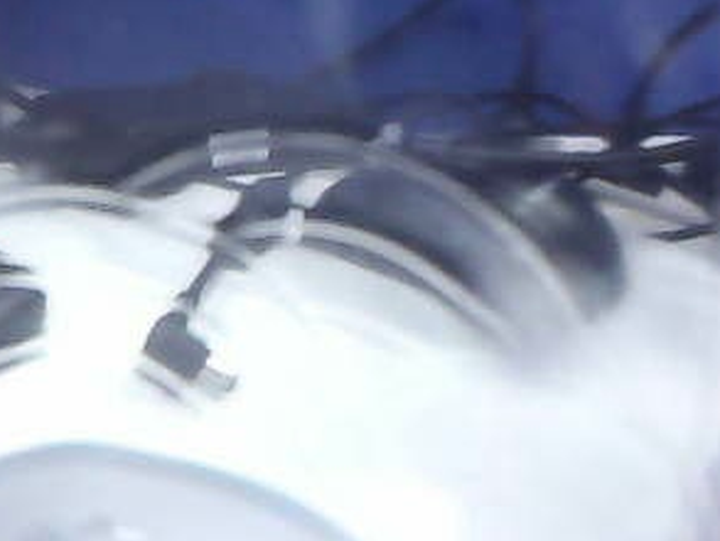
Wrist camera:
Is point (659, 35) more than 28 in from where the picture was taken?
A) Yes
B) No
Answer: B)
How much distance separates the camera from point (632, 23)?
A) 10.0 in
B) 47.6 in
C) 103.8 in
D) 21.9 in
Answer: D)
So how far away from us is point (588, 25) in this picture?
A) 93.2 in
B) 45.4 in
C) 22.2 in
Answer: C)
what depth is point (539, 43) at
A) 22.6 in
B) 14.7 in
C) 9.5 in
D) 6.2 in
Answer: A)
